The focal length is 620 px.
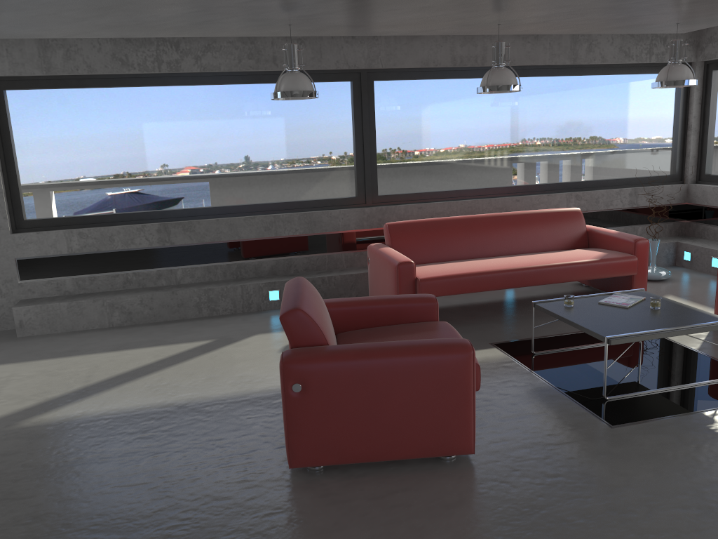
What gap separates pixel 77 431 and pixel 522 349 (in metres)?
3.36

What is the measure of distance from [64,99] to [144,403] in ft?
11.4

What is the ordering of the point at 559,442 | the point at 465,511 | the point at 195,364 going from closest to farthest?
the point at 465,511, the point at 559,442, the point at 195,364

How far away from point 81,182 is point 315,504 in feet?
15.3

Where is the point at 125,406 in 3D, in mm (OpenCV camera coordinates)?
(-1627, 952, 4338)

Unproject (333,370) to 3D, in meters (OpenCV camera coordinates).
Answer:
(-0.13, 0.53, 3.22)

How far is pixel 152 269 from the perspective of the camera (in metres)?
6.53

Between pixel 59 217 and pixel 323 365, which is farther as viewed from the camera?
pixel 59 217

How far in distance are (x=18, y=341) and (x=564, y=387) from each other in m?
4.93

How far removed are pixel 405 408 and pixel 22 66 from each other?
5.04m

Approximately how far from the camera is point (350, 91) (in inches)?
269

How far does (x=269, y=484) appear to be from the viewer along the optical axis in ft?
10.7

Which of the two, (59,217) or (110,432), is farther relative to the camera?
(59,217)

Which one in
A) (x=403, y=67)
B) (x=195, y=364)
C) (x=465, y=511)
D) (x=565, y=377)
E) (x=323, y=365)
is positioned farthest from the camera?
(x=403, y=67)

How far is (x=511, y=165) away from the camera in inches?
294

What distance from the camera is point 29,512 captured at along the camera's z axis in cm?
312

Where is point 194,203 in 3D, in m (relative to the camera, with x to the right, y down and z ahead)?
(-1.76, -0.71, 6.65)

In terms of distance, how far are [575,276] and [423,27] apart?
8.68ft

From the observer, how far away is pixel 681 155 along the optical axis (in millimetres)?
7956

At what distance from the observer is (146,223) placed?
6.49 metres

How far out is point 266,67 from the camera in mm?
6411

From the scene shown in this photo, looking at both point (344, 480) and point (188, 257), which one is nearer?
point (344, 480)

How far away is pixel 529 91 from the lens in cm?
734
